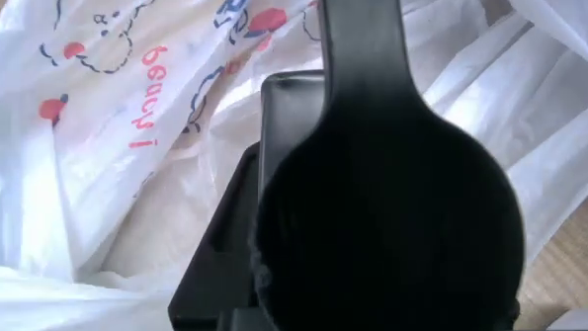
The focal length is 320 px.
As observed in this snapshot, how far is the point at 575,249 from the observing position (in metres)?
0.18

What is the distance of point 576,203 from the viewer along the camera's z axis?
186 mm

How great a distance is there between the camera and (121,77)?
7.24 inches

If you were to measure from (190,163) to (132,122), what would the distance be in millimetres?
40

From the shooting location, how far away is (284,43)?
22.1cm

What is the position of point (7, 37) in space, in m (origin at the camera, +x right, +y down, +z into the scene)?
(-0.130, -0.058, 0.144)

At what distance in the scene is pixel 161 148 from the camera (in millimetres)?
193

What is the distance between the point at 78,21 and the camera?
161 mm

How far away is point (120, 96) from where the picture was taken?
0.604 ft

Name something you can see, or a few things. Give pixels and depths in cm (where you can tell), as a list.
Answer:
- box (288, 121)
- bag (122, 140): 18.2 cm

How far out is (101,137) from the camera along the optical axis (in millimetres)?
181

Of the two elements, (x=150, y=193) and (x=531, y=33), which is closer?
(x=531, y=33)

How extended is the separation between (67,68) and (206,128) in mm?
78

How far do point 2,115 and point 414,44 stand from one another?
9.45 inches

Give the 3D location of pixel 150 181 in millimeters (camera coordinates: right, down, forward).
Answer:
(-91, 10, 204)

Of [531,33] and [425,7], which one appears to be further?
[425,7]

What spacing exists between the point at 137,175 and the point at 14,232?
0.07m

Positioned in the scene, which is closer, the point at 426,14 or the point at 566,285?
the point at 566,285
